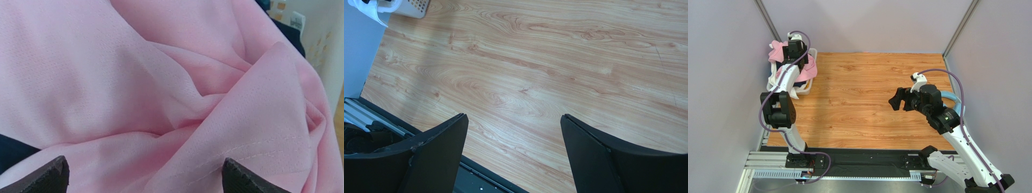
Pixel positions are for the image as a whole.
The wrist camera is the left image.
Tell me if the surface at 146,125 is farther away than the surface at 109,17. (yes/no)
yes
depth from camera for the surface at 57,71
approx. 15.5 centimetres
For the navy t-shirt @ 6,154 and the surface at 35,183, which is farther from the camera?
the navy t-shirt @ 6,154
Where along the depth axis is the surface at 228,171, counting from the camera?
approx. 13.7 centimetres
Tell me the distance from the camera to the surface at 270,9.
approx. 29.5 centimetres
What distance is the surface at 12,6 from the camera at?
approx. 14.5 centimetres
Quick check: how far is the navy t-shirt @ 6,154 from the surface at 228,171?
approx. 14.5 centimetres
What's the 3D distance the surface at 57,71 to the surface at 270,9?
approx. 21.1 centimetres
